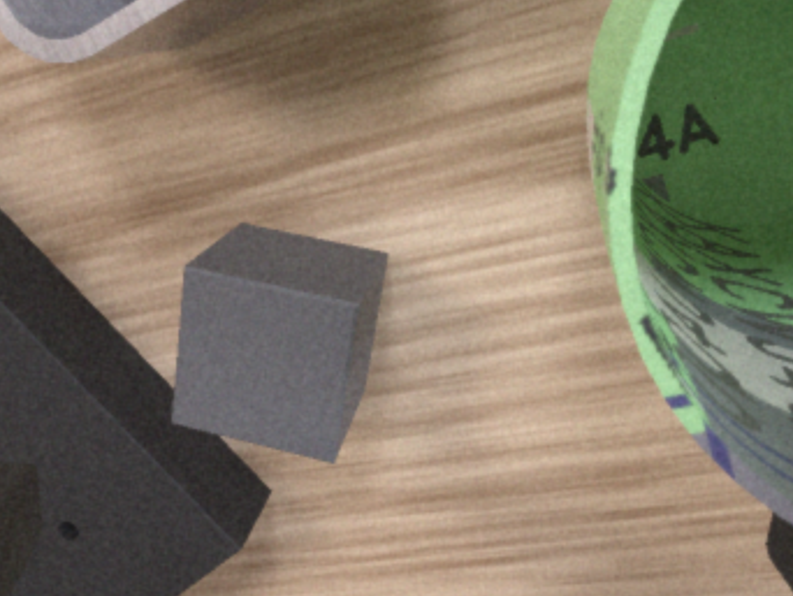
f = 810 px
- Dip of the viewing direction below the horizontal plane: 68°
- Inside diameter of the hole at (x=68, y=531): 0.5 cm
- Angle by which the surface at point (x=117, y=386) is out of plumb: 0°
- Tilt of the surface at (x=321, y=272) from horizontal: 90°
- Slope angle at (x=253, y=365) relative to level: 0°
